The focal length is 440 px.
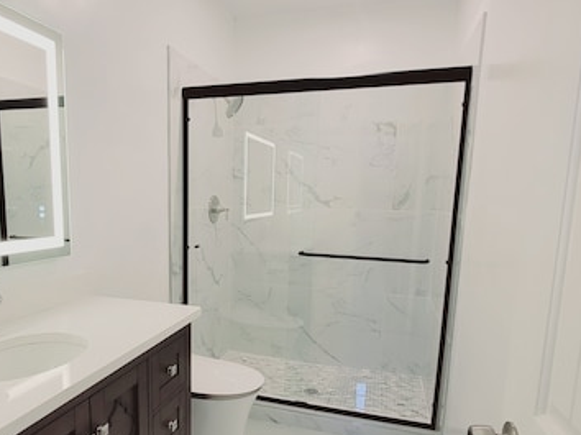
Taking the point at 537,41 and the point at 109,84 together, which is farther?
the point at 109,84

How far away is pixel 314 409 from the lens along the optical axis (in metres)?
2.42

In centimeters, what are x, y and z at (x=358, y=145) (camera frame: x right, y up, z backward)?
(43, 46, -304)

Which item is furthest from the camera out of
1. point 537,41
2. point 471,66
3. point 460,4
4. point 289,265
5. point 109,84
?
point 289,265

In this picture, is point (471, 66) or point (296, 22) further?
point (296, 22)

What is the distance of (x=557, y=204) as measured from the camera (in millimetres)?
682

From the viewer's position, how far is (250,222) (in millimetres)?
3129

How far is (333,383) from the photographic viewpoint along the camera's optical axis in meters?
2.82

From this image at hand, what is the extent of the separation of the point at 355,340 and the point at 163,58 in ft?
7.06

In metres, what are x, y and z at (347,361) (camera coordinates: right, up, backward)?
(0.38, -1.02, -3.04)

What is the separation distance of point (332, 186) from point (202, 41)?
124 centimetres

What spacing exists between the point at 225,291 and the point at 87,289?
4.84 ft

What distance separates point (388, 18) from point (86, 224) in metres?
2.12

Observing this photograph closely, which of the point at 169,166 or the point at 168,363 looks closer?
the point at 168,363

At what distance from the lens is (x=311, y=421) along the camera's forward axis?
2.40 metres

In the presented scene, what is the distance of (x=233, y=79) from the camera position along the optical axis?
300cm

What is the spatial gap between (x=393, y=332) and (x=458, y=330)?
39.0 inches

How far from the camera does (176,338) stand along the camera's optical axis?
4.55 ft

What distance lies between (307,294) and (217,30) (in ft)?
5.97

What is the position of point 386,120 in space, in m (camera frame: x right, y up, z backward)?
(0.59, 0.60, -2.97)

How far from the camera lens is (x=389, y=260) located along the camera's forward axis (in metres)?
2.99

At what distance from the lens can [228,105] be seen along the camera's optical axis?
2807 millimetres

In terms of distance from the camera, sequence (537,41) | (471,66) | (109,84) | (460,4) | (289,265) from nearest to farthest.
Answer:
(537,41) → (109,84) → (471,66) → (460,4) → (289,265)
